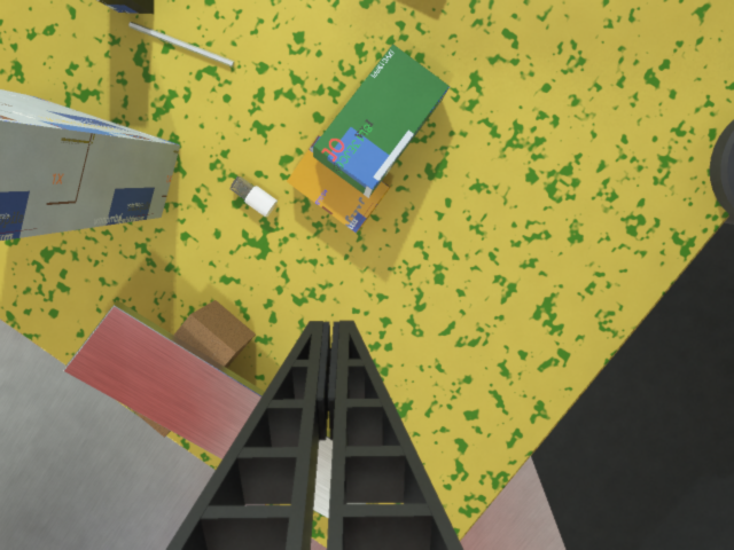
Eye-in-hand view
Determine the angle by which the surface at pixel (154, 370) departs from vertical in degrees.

71

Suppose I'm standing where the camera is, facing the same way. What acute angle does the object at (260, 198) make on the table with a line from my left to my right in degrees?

35

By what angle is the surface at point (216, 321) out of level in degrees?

90

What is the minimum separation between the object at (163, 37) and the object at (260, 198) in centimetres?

8.0

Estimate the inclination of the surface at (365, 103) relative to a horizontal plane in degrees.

18

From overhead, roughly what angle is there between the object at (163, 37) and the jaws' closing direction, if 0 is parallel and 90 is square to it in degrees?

22

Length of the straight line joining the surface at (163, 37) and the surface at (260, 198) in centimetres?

14.0

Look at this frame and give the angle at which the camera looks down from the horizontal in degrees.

80

